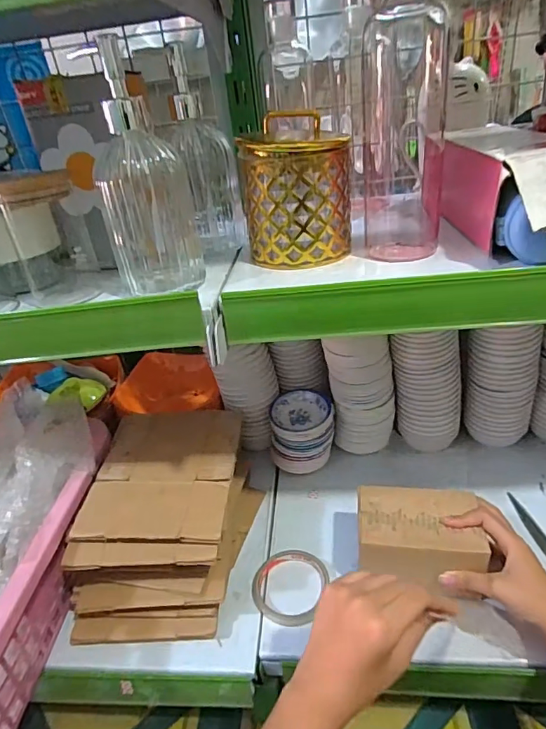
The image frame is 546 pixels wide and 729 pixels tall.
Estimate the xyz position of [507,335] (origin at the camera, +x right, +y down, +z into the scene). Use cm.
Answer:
(29.7, -3.7, 58.6)

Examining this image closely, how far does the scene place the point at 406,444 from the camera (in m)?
0.698

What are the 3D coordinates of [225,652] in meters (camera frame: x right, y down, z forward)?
(-0.050, 0.306, 0.493)

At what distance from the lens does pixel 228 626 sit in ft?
1.689

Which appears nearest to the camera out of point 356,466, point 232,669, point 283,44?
point 232,669

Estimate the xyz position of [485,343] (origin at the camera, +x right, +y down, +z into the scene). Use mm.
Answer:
(276, -27, 603)

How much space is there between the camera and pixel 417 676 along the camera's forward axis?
0.490 metres

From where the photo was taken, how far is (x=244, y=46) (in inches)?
22.23

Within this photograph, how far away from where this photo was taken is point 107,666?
49.1cm

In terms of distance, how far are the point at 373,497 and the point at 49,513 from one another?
1.182 feet

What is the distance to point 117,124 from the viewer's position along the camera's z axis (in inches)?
14.00

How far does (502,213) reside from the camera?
14.08 inches

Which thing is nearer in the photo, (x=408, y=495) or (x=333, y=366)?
(x=408, y=495)

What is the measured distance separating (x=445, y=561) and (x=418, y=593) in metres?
0.169

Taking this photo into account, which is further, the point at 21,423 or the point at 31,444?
the point at 21,423

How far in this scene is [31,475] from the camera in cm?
51.3

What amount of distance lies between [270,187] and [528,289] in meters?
0.232

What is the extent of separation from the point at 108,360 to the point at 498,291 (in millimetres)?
625

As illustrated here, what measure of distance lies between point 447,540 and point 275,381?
331 millimetres

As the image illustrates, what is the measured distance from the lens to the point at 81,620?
1.692 feet

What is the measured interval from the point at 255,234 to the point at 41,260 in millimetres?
207

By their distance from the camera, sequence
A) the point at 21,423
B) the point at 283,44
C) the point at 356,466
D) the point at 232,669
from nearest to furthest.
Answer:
the point at 232,669 < the point at 283,44 < the point at 21,423 < the point at 356,466

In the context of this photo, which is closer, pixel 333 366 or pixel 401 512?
pixel 401 512
